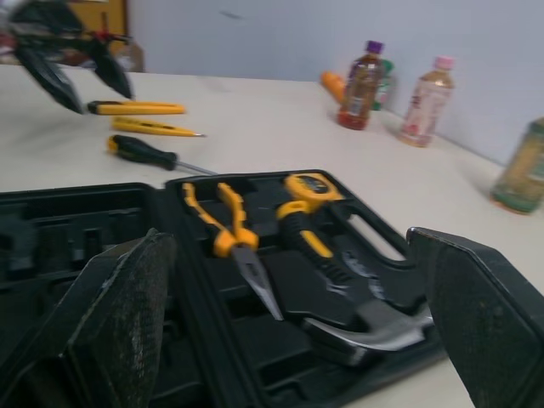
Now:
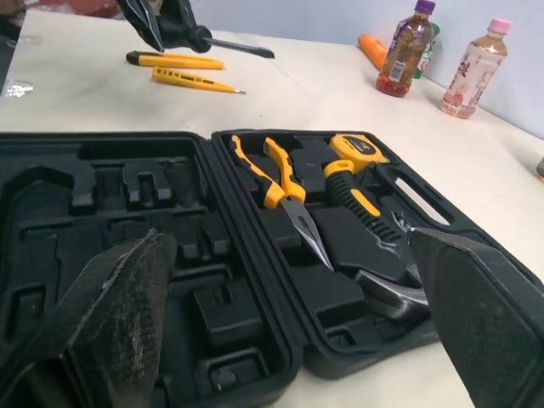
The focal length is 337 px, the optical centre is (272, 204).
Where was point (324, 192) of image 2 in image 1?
[276, 235]
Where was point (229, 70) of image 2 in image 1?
[192, 114]
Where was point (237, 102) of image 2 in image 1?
[196, 146]
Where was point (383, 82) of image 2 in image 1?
[343, 117]
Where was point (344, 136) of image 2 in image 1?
[299, 176]
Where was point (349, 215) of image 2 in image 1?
[300, 258]
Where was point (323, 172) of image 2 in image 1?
[275, 214]
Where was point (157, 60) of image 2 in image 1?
[117, 109]
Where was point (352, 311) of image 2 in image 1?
[299, 362]
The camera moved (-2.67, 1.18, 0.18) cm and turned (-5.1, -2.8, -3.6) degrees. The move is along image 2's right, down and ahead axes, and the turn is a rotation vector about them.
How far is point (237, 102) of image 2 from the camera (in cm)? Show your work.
In image 1: (196, 146)
Lens distortion: small
Without the rotation = (196, 146) rotated by (5.1, 2.8, 3.6) degrees = (217, 111)
Shift in x = 217 − 237 = -20 px
Pixels from centre = 217 − 272 = -55 px
Depth = (focal length × move right − pixels from centre × move ahead) ÷ shift = (337 × (-2.67) − (-55) × 0.18) ÷ (-20) = (-899.79 − (-9.9)) ÷ (-20) = -889.89 ÷ (-20) = 44.5 cm
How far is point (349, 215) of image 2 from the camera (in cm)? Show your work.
In image 1: (300, 258)
Lens distortion: small
Without the rotation = (300, 258) rotated by (5.1, 2.8, 3.6) degrees = (314, 230)
Shift in x = 314 − 349 = -35 px
Pixels from centre = 314 − 272 = 42 px
Depth = (focal length × move right − pixels from centre × move ahead) ÷ shift = (337 × (-2.67) − 42 × 0.18) ÷ (-35) = (-899.79 − 7.56) ÷ (-35) = -907.35 ÷ (-35) = 25.9 cm
